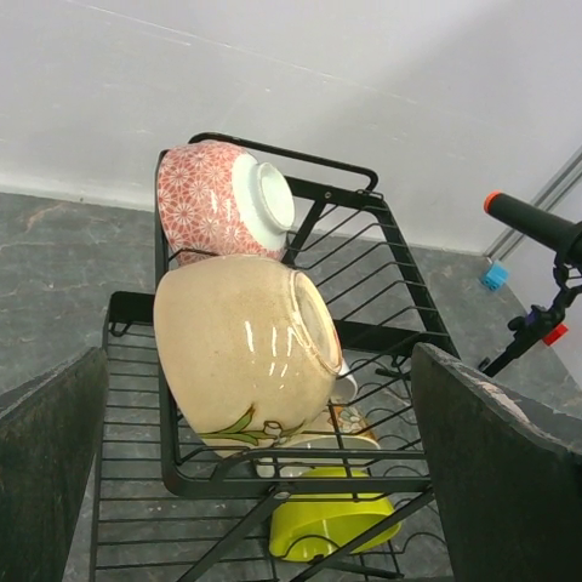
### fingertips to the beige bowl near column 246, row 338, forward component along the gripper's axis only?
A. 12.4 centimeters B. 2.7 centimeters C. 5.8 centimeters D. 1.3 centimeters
C.

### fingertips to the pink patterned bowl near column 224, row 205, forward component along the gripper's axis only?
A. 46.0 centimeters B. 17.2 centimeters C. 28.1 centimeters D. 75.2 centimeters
B.

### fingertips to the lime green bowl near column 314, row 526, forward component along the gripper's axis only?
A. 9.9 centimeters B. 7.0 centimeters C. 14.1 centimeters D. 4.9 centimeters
D.

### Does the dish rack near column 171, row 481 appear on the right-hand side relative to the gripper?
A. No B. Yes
A.

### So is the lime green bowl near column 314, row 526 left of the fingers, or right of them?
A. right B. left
A.

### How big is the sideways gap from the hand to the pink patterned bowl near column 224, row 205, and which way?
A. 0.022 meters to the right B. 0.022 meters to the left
B.

